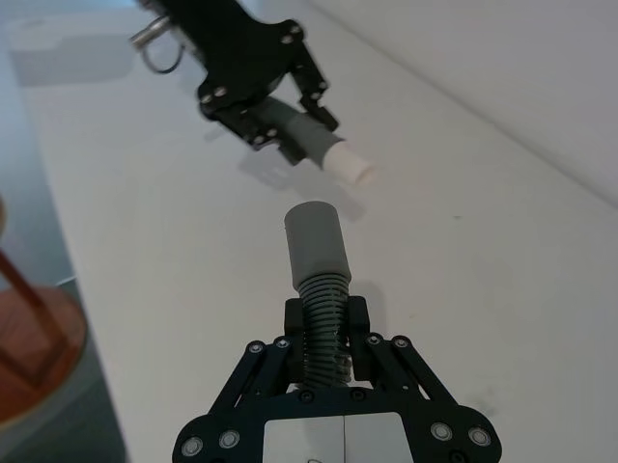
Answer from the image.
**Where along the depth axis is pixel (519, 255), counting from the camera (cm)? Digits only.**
36.0

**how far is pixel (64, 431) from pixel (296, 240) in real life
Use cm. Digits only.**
93.3

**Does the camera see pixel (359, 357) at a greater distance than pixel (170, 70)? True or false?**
false

